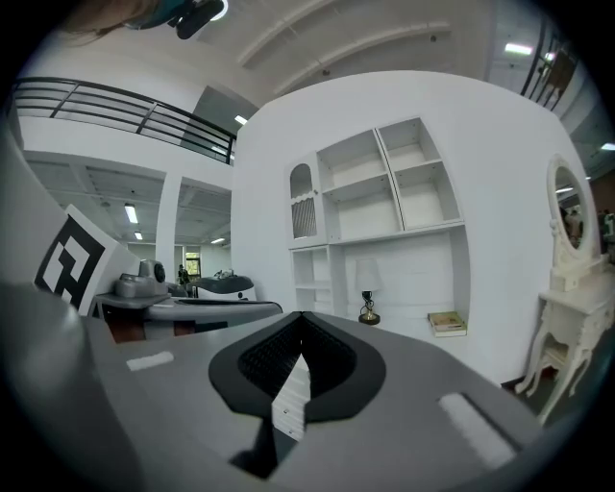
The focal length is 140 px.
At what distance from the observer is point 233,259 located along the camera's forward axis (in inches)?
74.13

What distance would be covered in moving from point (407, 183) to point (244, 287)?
150.0cm

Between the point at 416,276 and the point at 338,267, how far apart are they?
0.49 meters

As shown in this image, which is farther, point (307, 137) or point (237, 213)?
point (237, 213)

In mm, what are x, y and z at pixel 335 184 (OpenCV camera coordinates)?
(240, -452, 1058)

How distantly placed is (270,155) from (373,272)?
164.1 cm

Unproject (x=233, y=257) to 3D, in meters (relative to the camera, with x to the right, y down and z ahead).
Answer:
(-0.998, 0.202, 1.895)

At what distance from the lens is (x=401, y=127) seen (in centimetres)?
61.0

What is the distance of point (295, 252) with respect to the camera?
39.03 inches

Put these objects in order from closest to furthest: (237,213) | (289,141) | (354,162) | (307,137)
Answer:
1. (354,162)
2. (307,137)
3. (289,141)
4. (237,213)

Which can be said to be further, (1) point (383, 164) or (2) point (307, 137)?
(2) point (307, 137)

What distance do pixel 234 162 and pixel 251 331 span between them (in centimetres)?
269.0

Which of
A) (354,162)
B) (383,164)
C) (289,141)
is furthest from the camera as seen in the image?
(289,141)

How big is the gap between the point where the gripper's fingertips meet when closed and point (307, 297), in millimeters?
983

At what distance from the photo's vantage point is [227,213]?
10.931 ft

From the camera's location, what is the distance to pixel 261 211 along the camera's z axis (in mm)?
1556

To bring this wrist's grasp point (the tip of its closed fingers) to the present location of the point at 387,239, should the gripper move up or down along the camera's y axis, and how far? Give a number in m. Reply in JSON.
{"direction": "up", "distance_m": 0.071}

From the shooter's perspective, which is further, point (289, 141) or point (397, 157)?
point (289, 141)

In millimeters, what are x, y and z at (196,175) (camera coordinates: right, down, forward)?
(-1458, -908, 1584)

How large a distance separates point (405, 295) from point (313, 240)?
673 millimetres

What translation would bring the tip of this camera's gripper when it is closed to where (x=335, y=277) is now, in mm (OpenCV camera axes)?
(195, 156, 743)

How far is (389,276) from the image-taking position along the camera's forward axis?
0.83 m

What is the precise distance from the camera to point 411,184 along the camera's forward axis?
728mm

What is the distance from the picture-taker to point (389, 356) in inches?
1.85

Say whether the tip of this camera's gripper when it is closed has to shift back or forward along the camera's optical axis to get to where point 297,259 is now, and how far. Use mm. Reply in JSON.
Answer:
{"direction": "forward", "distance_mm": 892}

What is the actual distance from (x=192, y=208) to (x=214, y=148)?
140.9 centimetres

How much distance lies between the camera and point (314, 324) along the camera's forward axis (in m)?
0.09
